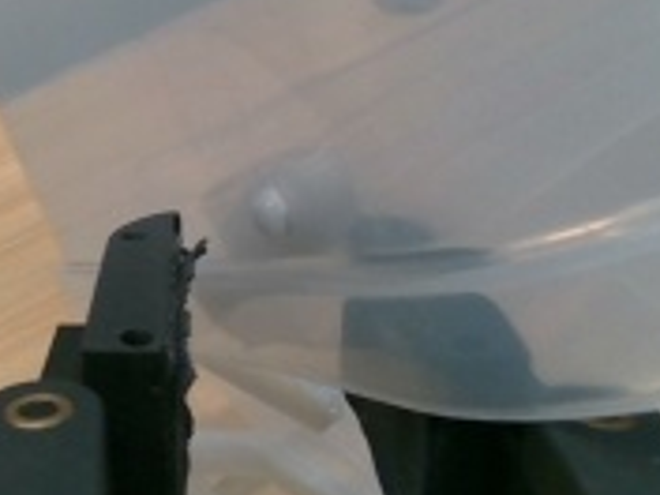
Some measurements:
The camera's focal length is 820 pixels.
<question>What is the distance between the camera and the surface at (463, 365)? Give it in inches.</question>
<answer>3.1 inches</answer>
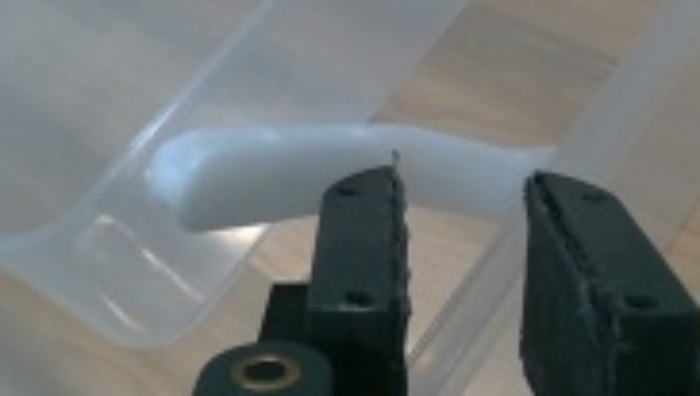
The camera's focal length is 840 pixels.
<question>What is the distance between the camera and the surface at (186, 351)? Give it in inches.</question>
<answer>9.2 inches</answer>
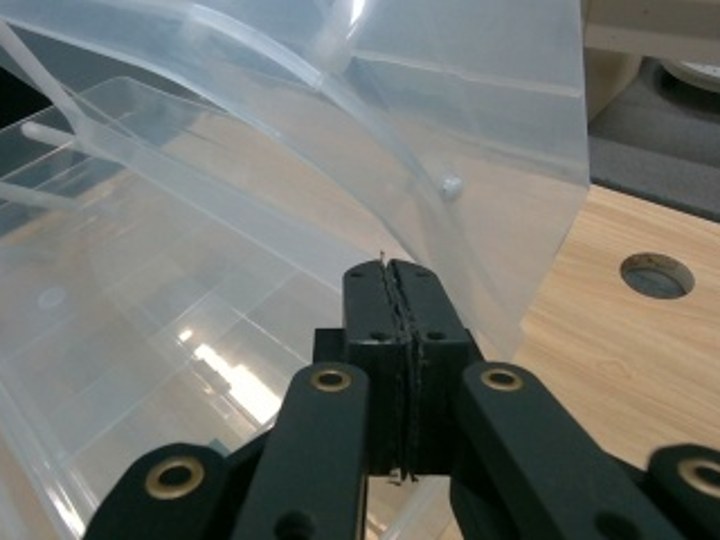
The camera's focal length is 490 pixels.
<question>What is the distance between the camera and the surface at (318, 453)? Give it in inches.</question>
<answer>2.3 inches</answer>
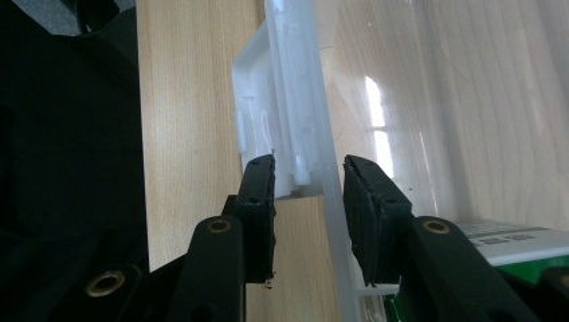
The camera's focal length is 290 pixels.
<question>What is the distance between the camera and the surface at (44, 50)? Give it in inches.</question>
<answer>8.0 inches</answer>
